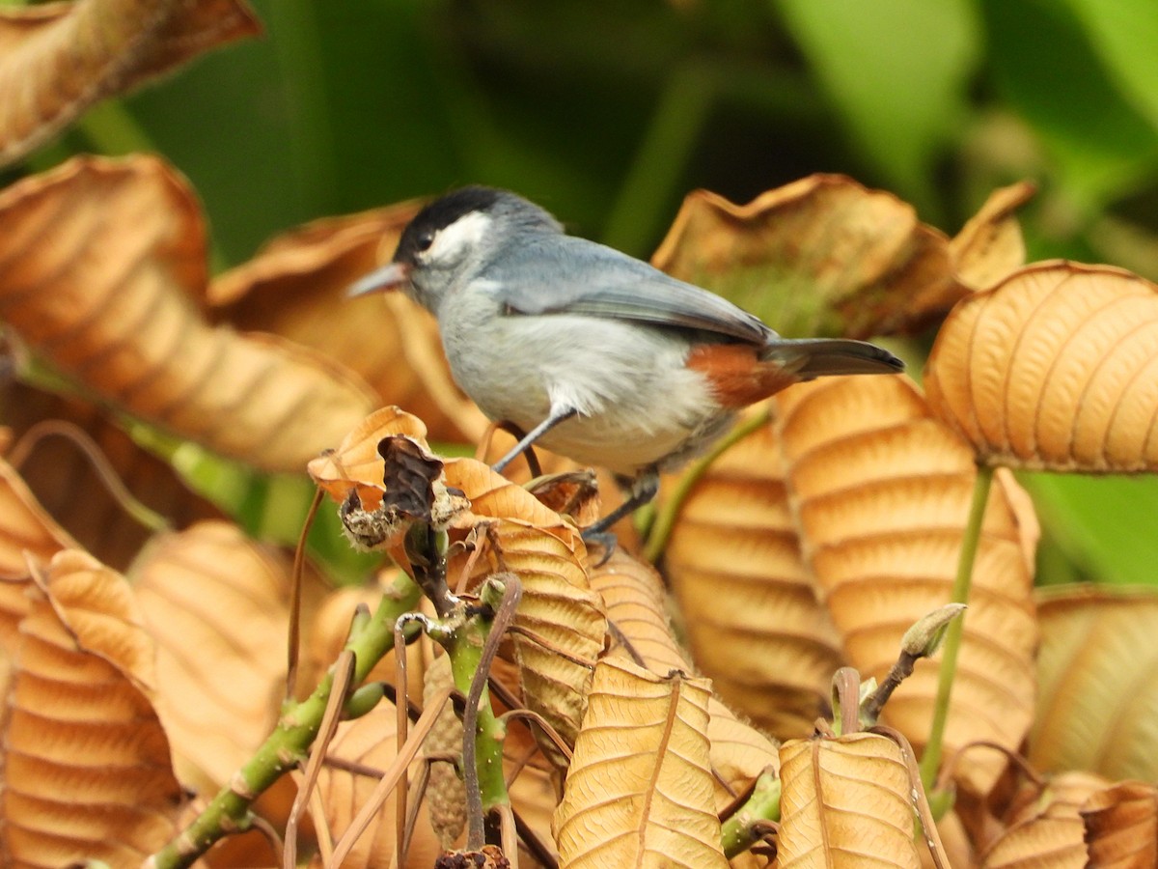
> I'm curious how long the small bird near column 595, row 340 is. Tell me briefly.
A ruler laid along the small bird near column 595, row 340 would read about 97 millimeters.
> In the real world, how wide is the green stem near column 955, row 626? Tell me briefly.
The physical width of the green stem near column 955, row 626 comes out to 2 millimeters.
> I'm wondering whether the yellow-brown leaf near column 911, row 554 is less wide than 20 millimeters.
No.
